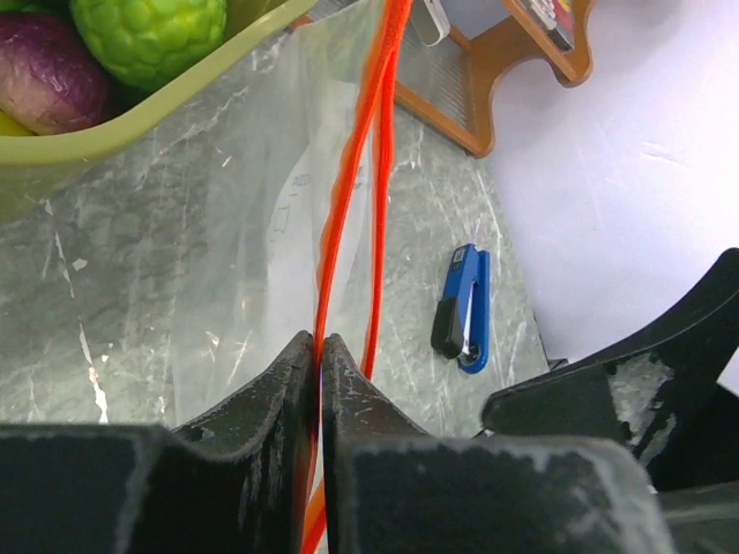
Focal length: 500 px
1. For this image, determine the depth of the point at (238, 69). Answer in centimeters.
About 42.8 cm
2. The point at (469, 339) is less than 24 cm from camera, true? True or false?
False
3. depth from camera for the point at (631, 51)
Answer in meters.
About 0.655 m
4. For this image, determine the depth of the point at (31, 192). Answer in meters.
About 0.206 m
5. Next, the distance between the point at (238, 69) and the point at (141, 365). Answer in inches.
About 10.5 in
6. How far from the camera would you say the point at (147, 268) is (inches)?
About 12.9 in
